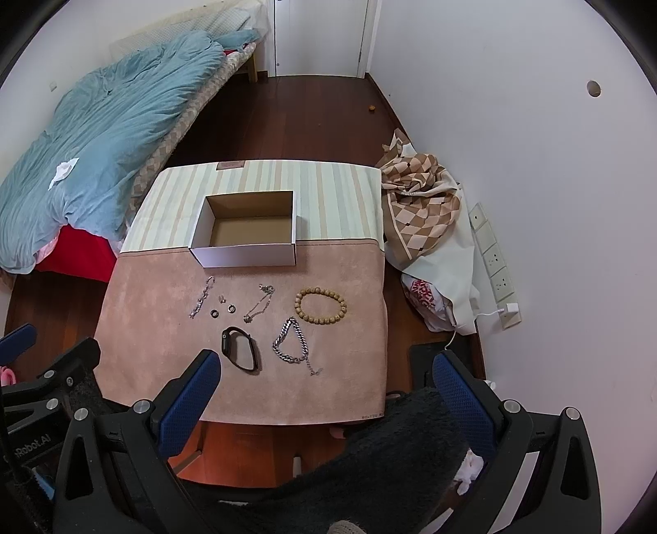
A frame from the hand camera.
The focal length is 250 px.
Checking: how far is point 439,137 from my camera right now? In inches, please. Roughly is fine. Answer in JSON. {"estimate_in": 37}
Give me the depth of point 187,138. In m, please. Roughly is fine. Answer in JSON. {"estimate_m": 1.31}
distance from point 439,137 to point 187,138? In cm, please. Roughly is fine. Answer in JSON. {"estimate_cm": 152}
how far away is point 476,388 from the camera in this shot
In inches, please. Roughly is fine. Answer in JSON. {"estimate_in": 3}
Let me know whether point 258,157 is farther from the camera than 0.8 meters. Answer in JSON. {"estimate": true}
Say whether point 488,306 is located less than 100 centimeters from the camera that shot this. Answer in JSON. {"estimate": true}
